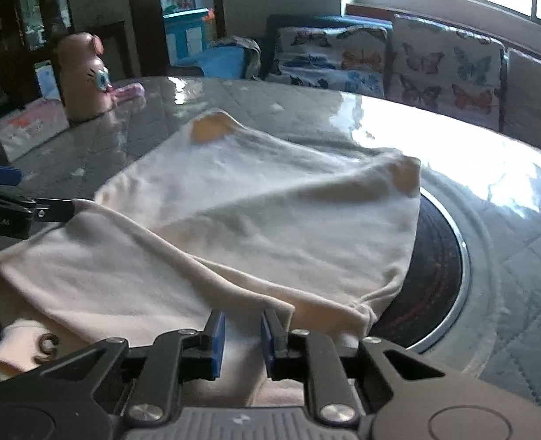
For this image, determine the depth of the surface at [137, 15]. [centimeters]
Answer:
Its depth is about 210.6 cm.
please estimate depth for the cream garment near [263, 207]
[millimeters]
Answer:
About 262 mm.
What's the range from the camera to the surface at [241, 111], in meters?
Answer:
Its depth is about 0.444 m.
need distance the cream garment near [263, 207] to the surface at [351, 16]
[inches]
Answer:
It's about 75.4 in.
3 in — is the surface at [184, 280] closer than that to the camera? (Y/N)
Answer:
N.
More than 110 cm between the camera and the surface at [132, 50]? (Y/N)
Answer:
Y.
